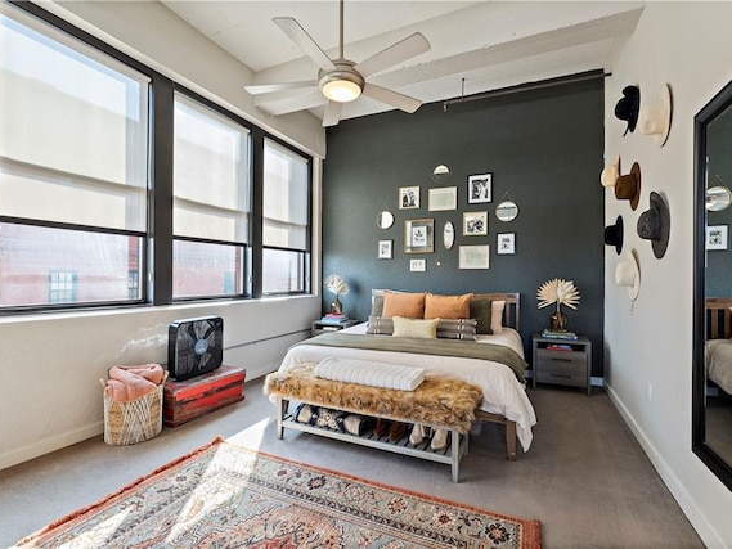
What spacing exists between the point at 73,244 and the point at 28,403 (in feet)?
3.65

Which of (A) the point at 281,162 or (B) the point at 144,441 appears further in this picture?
(A) the point at 281,162

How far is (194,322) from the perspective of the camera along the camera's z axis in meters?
3.16

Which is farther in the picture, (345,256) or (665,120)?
(345,256)

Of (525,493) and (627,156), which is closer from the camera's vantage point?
(525,493)

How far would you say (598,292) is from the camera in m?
3.93

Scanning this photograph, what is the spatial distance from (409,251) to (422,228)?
0.35 m

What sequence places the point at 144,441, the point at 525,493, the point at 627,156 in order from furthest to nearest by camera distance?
the point at 627,156 > the point at 144,441 > the point at 525,493

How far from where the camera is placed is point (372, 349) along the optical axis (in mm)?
2920

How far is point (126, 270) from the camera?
3.02 m

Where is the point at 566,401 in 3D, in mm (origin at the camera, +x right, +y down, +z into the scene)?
(1973, 1249, 3437)

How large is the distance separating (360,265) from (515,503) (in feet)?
11.7

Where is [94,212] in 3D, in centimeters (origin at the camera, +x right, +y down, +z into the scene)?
(-211, -48, 279)

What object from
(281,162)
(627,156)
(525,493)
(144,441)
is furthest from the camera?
(281,162)

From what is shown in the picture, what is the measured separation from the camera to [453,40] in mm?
3061

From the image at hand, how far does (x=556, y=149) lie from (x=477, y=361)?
2.98 m

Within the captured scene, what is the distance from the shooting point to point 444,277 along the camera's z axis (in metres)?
4.60

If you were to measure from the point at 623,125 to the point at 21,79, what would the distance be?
4728 mm

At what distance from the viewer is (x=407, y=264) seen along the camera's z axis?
15.8ft

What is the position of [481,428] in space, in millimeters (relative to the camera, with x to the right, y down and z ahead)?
(939, 1248, 2844)

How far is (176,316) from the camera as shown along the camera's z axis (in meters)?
3.22

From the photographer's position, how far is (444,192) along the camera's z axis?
4.60 metres

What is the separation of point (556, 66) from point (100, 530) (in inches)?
206
